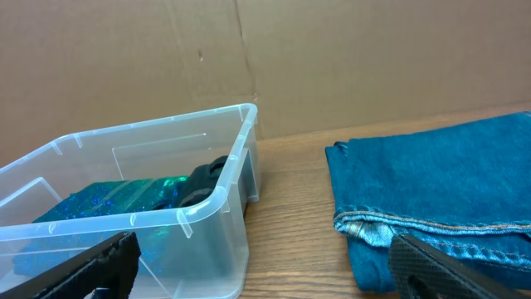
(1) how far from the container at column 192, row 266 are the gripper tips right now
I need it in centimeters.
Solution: 18.8 centimeters
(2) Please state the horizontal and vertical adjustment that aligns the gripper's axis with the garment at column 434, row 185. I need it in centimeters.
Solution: 19.8 centimeters right / 9.7 centimeters down
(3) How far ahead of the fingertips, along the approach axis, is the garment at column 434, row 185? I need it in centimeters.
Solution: 19.5 centimeters
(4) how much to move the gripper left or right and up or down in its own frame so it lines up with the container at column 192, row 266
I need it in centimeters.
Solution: 6.7 centimeters left / 13.5 centimeters down
